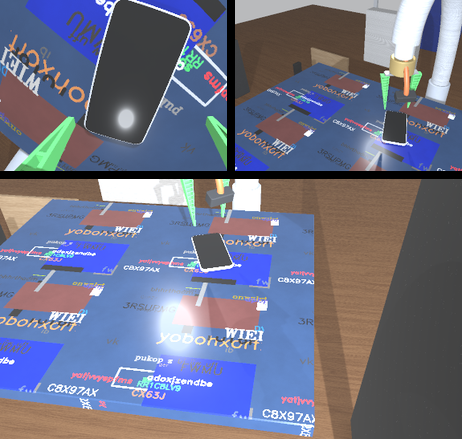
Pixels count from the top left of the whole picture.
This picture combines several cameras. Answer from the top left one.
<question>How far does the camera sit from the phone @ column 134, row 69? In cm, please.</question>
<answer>16.6 cm</answer>
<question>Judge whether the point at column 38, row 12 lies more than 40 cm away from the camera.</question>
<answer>no</answer>
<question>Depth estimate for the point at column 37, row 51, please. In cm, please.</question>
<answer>18.6 cm</answer>
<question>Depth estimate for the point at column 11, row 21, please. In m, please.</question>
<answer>0.176 m</answer>
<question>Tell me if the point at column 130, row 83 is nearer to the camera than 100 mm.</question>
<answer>no</answer>
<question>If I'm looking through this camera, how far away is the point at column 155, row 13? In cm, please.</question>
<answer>14.0 cm</answer>
